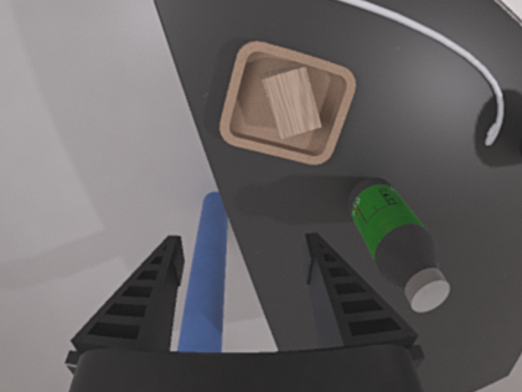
Measured point to point, the bottle at pixel (398,244) and the tray at pixel (257,110) are 15.2 centimetres apart.
Measured point to point, pixel (12,297) and the block at pixel (291,99) are 180.5 centimetres apart.
Measured point to point, pixel (51,210) and pixel (82,268) are 29.4 centimetres apart.
Measured point to point, pixel (459,59) and pixel (113,182) are 107.5 centimetres apart.
Measured point to point, pixel (309,117) and pixel (479,253) are 31.2 centimetres apart.
